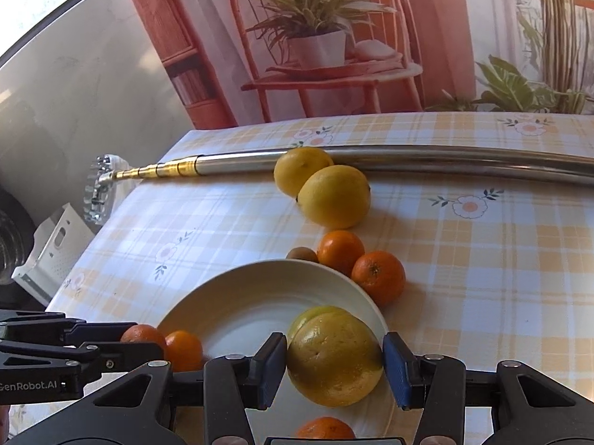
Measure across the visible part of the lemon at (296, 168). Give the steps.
Actual span ≈ 5.5 cm
Edges: (277, 186), (320, 148)
Span in pixels = √((320 - 277)² + (186 - 148)²) = 57 px
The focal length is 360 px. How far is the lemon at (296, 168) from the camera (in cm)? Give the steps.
Distance = focal length · actual span / span in pixels = 360 · 5.5 / 57 = 34.7 cm
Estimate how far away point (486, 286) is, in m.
0.241
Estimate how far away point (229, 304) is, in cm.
27.9
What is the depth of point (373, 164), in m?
0.347
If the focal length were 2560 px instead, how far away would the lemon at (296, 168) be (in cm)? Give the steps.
Distance = focal length · actual span / span in pixels = 2560 · 5.5 / 57 = 247.0 cm
